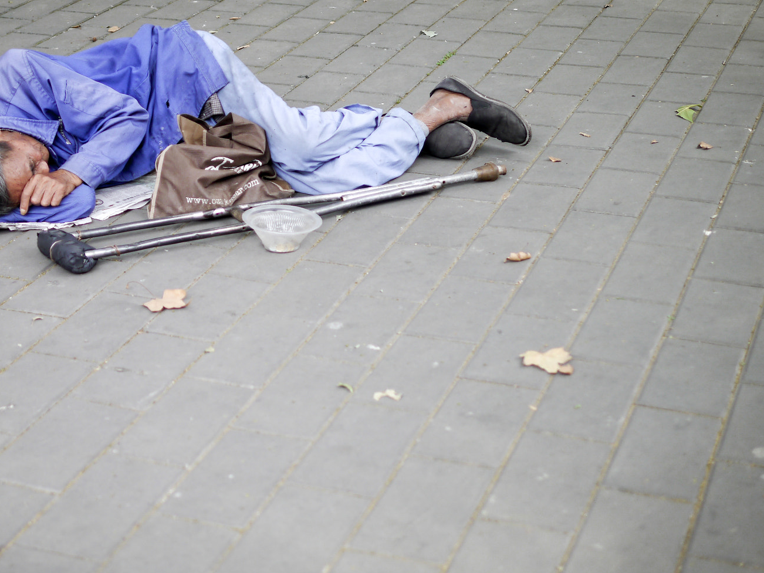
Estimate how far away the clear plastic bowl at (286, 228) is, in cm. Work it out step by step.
Edge pixels: (242, 220), (322, 220)
Actual span ~ 33.0 cm
Span in pixels = 322 - 242 = 80 px
Focal length ~ 1020 px
Depth = focal length * actual span / span in pixels = 1020 * 33.0 / 80 = 420.8 cm
